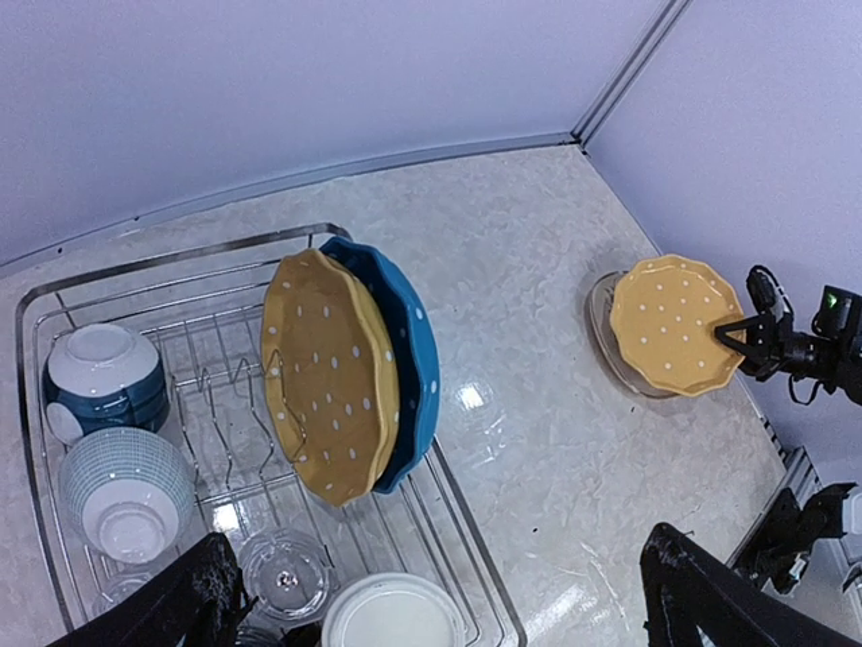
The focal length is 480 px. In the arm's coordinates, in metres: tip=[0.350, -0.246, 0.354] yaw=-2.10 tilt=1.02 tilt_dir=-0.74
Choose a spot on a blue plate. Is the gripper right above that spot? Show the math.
Blue plate: at (399, 303)
Spot straight below the gripper: (325, 570)
Error right in the image: about 0.026 m
Error up in the image: about 0.158 m
Image right, in the arm's axes = (cos(yaw), sin(yaw)) = (cos(-2.10), sin(-2.10)) = (-0.505, -0.863)
Image up, in the arm's axes = (-sin(yaw), cos(yaw)) = (0.863, -0.505)
Move = error right * image right + error up * image up = 0.026 * (-0.505, -0.863) + 0.158 * (0.863, -0.505) = (0.123, -0.102) m
Goal = tip + move = (0.350, -0.246) + (0.123, -0.102) = (0.473, -0.348) m
Distance to move = sqrt(0.123^2 + (-0.102)^2) = 0.160 m
Lined up (within 0.02 m)? 0.160 >= 0.02, so no
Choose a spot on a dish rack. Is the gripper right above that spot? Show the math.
Dish rack: at (195, 299)
Spot straight below the gripper: (325, 570)
Error right in the image: about -0.147 m
Error up in the image: about 0.253 m
Image right, in the arm's axes = (cos(yaw), sin(yaw)) = (cos(-2.10), sin(-2.10)) = (-0.505, -0.863)
Image up, in the arm's axes = (-sin(yaw), cos(yaw)) = (0.863, -0.505)
Move = error right * image right + error up * image up = -0.147 * (-0.505, -0.863) + 0.253 * (0.863, -0.505) = (0.293, -0.001) m
Goal = tip + move = (0.350, -0.246) + (0.293, -0.001) = (0.643, -0.247) m
Distance to move = sqrt(0.293^2 + (-0.001)^2) = 0.293 m
Lined up (within 0.02 m)? 0.293 >= 0.02, so no
